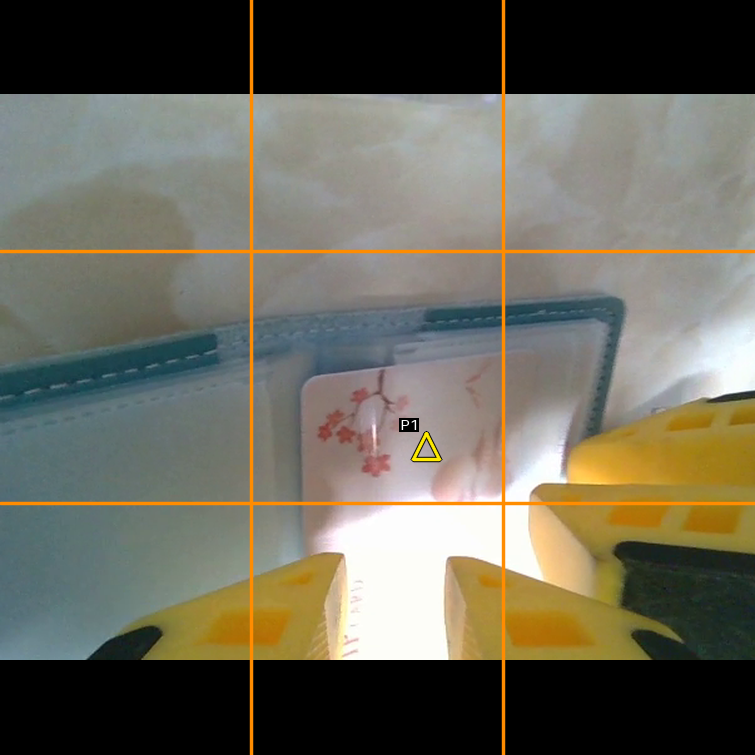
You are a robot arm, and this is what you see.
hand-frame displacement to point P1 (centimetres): right by 0.7, up by 1.2 and forward by 2.8
